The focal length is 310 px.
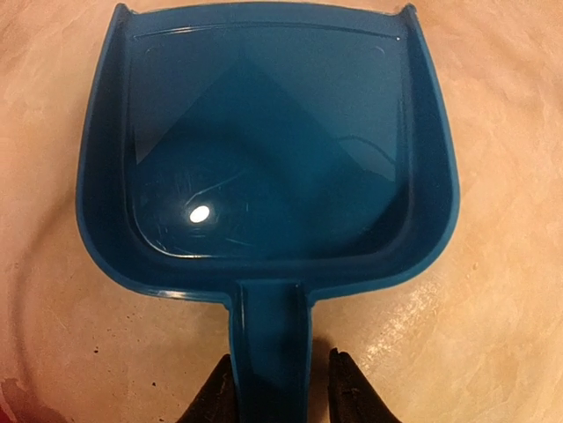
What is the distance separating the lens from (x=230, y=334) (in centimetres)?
8.0

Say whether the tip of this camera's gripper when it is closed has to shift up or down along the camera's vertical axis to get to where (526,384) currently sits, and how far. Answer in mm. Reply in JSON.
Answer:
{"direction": "down", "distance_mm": 29}

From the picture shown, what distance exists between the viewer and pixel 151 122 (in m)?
0.102

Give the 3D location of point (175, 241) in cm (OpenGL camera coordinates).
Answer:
(-3.5, -1.0, -9.8)

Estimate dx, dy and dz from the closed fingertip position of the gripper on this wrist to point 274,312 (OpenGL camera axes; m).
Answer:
(-0.003, 0.023, 0.012)

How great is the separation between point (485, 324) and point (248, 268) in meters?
0.095

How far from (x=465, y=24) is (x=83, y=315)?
0.703ft

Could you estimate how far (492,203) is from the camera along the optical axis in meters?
0.106

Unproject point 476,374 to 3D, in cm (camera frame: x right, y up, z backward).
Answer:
(7.9, -6.6, -9.7)

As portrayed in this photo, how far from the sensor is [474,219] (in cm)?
10.5

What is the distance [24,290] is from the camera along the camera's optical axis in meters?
0.096

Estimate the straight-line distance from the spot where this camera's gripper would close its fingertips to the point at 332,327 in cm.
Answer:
2.0

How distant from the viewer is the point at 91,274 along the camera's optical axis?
0.098 metres

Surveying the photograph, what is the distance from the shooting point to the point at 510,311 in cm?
10.1

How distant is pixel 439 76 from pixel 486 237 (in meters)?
0.069

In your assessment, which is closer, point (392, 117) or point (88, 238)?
point (88, 238)

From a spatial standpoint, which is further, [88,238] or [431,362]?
[431,362]

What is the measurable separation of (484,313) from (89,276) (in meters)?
0.152

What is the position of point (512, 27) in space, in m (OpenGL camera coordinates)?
(0.130, 0.104, -0.120)

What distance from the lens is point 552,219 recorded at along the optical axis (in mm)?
106

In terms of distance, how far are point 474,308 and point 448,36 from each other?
4.74 inches

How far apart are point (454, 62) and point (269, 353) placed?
0.138m

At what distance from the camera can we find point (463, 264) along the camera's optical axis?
0.337 feet

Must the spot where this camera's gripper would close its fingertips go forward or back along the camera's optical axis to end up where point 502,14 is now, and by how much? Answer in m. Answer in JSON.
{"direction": "forward", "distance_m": 0.027}

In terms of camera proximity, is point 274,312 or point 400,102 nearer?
point 274,312
